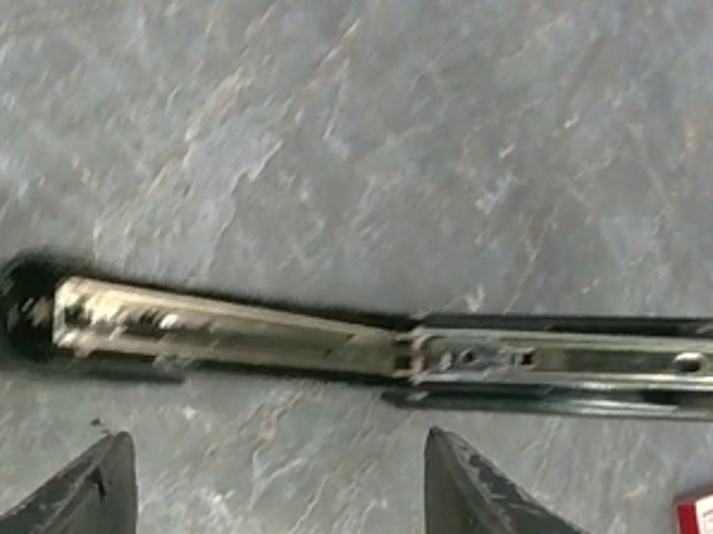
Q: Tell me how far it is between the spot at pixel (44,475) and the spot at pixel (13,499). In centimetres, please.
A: It comes to 1.0 cm.
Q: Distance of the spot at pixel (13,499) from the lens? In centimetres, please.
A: I'd estimate 21.2 cm.
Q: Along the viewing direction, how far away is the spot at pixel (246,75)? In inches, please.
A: It's roughly 11.8 in from the lens.
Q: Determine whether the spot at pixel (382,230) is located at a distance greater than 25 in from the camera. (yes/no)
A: no
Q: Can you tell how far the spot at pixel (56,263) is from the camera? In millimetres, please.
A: I'd say 232 mm.
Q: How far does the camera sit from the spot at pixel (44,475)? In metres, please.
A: Maybe 0.219 m.
